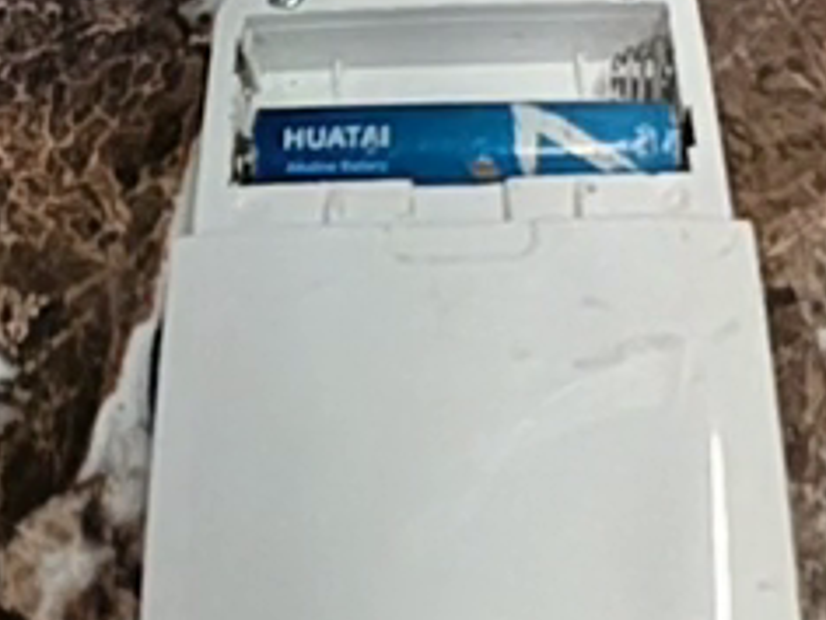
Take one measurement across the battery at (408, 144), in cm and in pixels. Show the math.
Physical span ≈ 4.2 cm
Edges: (249, 148), (680, 139)
Span in the image = √((680 − 249)² + (148 − 139)²) = 431 px
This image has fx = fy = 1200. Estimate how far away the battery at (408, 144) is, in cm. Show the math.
Distance from the camera = focal length × physical span / span in the image = 1200 × 4.2 / 431 = 11.7 cm
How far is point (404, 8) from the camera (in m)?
0.122
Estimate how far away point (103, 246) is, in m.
0.129
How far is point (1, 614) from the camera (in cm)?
11.2
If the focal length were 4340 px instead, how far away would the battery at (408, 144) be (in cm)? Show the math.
Distance from the camera = focal length × physical span / span in the image = 4340 × 4.2 / 431 = 42.3 cm
